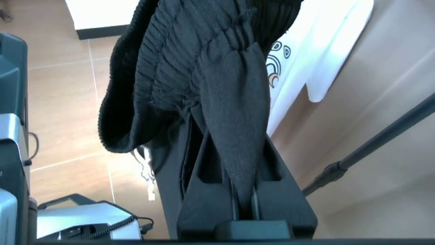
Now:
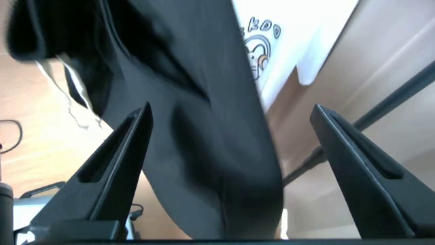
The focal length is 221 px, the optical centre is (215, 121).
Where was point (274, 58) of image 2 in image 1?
[284, 76]
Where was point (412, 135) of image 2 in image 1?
[425, 154]
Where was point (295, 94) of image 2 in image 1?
[305, 110]
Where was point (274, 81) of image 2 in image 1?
[284, 98]
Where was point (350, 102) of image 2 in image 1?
[360, 119]
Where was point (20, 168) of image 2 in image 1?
[35, 179]
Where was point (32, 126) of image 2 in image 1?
[47, 139]
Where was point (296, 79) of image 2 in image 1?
[306, 96]
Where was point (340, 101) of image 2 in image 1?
[350, 118]
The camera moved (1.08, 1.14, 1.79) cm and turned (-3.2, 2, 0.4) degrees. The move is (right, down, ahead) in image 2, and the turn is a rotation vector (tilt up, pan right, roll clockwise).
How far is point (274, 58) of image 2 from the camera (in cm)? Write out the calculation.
Match in image 1: (284, 76)
Lens distortion: small
With the camera's turn undone = (284, 76) rotated by (3.2, -2, -0.4) degrees = (276, 63)
Parallax in y = 63 - 58 = 5 px, too small to triangulate
Estimated depth ~ 61.8 cm
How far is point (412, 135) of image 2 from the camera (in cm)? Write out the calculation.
Match in image 1: (425, 154)
Lens distortion: too large to triangulate
Estimated depth ~ 51.8 cm
